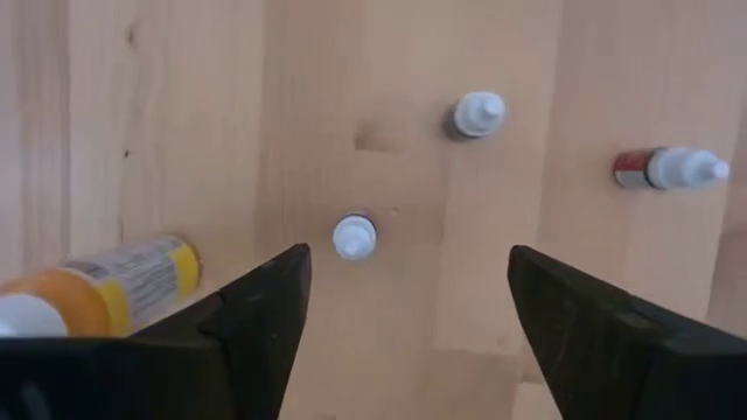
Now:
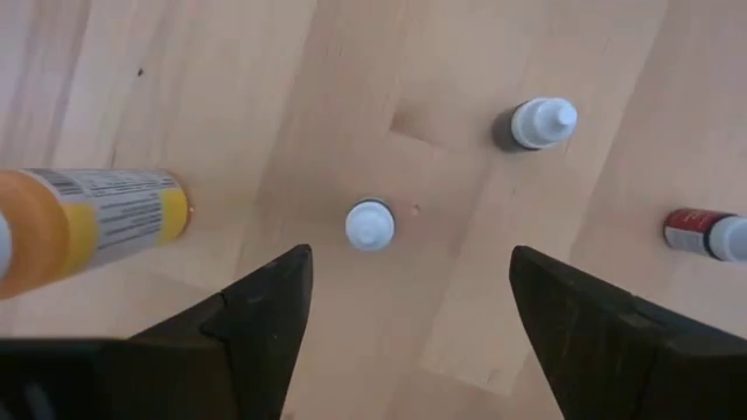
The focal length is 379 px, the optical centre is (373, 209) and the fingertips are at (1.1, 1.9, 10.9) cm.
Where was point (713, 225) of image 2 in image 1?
[648, 162]
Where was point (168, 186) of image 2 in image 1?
[176, 246]
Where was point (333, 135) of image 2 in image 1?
[306, 166]
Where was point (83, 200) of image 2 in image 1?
[111, 279]
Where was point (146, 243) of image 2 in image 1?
[169, 301]
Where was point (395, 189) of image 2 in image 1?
[371, 199]
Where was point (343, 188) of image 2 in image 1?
[326, 208]
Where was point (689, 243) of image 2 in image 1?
[635, 181]
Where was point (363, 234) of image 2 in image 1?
[350, 246]
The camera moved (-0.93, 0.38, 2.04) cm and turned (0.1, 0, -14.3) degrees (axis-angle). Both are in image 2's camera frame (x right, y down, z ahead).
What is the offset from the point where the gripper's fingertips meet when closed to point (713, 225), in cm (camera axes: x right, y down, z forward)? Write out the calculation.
Match in image 1: (648, 162)
Lens distortion: small
Corrected for the turn = (648, 162) rotated by (-0.1, 0, 14.3) degrees = (651, 232)
Parallax in x = 651 - 713 = -62 px
Pixels from centre = 651 - 373 = 278 px
Depth = (focal length * move right - pixels from centre * move ahead) / parallax = (379 * (-0.93) - 278 * 2.04) / (-62) = (-352.47 - 567.12) / (-62) = -919.59 / (-62) = 14.8 cm
Right of the camera: about 13.5 cm
Down from the camera: about 0.6 cm
From the fingertips = (right, down, depth) - fingertips = (13.5, 0.6, 14.8) - (1.1, 1.9, 10.9) = (12.4, -1.3, 3.9) cm
Would closing now pinch that exact spot? no
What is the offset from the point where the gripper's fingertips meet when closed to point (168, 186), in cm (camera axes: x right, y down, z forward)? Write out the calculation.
Match in image 1: (176, 246)
Lens distortion: small
Corrected for the turn = (176, 246) rotated by (-0.1, 0, 14.3) degrees = (173, 197)
Parallax in y = 197 - 186 = 11 px
Pixels from centre = 197 - 209 = -12 px
Depth = (focal length * move down - pixels from centre * move ahead) / parallax = (379 * 0.38 - (-12) * 2.04) / 11 = (144.02 - (-24.48)) / 11 = 168.5 / 11 = 15.3 cm
Right of the camera = (x - centre x) * depth / focal length = (168 - 373) * 15.3 / 379 = -8.3 cm
Down from the camera = (y - centre y) * depth / focal length = (186 - 209) * 15.3 / 379 = -0.9 cm
From the fingertips = (right, down, depth) - fingertips = (-8.3, -0.9, 15.3) - (1.1, 1.9, 10.9) = (-9.4, -2.8, 4.4) cm
Would closing now pinch that exact spot? no
